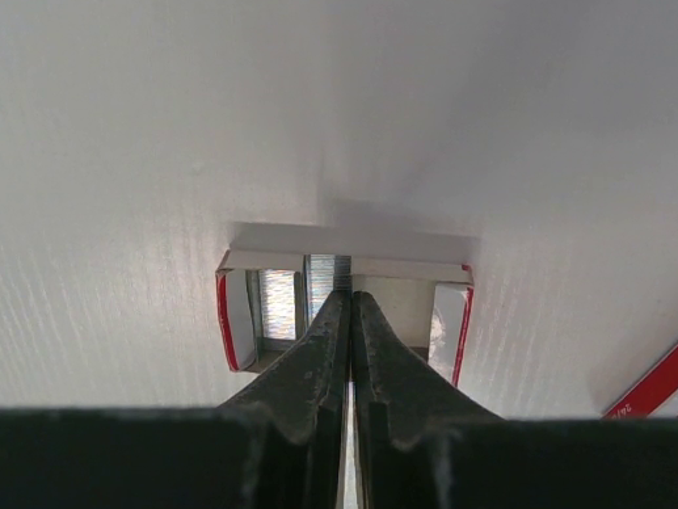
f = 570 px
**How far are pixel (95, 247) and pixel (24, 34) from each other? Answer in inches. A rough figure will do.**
Close to 2 inches.

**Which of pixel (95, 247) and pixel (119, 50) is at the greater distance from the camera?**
Pixel (95, 247) is the farther one.

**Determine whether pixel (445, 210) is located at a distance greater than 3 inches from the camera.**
Yes.

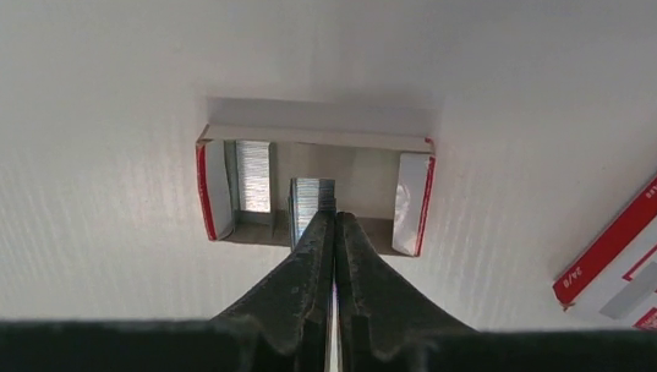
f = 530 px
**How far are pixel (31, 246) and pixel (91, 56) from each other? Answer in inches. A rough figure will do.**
Close to 3 inches.

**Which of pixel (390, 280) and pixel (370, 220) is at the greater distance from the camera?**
Pixel (370, 220) is the farther one.

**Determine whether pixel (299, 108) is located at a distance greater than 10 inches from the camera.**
No.

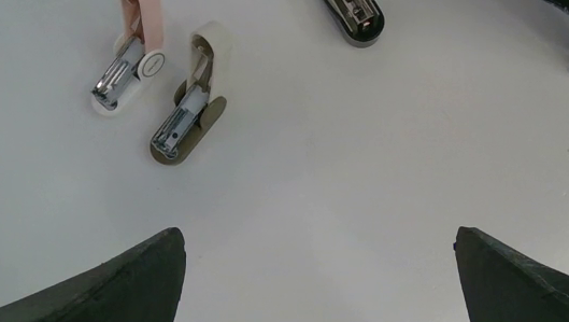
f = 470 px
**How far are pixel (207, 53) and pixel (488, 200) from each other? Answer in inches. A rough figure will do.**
Close to 8 inches.

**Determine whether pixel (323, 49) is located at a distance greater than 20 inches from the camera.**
No.

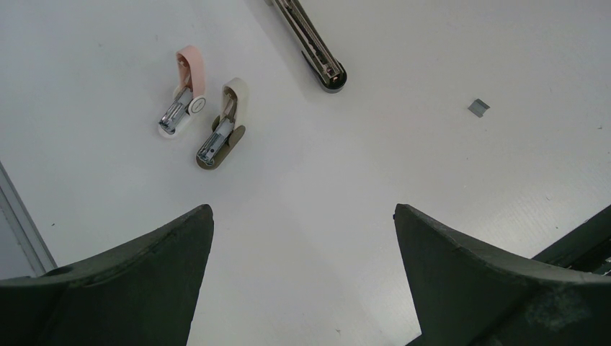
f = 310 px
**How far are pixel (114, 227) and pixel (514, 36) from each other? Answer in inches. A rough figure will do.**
Close to 20 inches.

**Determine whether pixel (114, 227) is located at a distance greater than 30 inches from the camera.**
No.

